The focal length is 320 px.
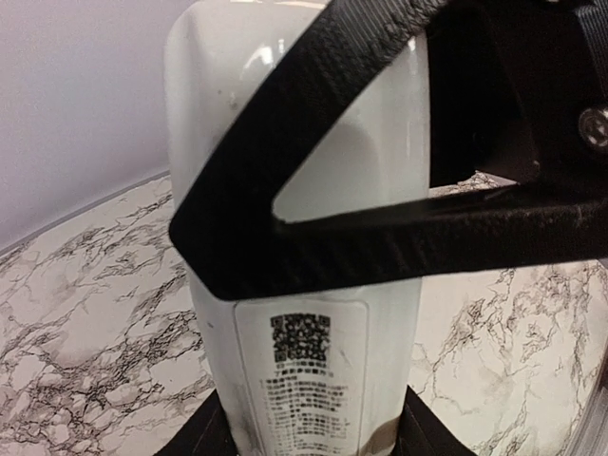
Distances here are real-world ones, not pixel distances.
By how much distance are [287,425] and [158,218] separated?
451 millimetres

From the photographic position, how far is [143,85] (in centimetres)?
43.8

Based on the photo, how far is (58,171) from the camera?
41.5 cm

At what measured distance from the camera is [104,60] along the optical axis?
0.37 meters

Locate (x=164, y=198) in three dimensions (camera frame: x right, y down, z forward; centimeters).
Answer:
(-23.5, -5.9, 48.1)

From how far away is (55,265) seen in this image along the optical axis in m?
0.37

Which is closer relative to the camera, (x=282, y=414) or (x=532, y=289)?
(x=282, y=414)

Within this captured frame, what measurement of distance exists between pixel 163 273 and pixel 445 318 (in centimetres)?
35.7

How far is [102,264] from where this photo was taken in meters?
0.38

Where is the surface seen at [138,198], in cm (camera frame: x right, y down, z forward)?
(-28.5, -6.1, 47.9)

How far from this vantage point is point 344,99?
42 mm

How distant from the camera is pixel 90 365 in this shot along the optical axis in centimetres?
28.2

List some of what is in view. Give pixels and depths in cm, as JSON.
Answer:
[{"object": "sticker", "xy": [300, 340], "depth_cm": 5.8}, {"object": "remote control", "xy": [389, 332], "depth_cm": 5.9}]

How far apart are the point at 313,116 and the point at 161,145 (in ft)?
1.88

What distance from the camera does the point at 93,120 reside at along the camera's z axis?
0.41 m

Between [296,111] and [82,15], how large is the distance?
1.666 ft

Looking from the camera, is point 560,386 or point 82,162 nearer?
point 560,386

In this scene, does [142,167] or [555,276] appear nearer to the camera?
[555,276]
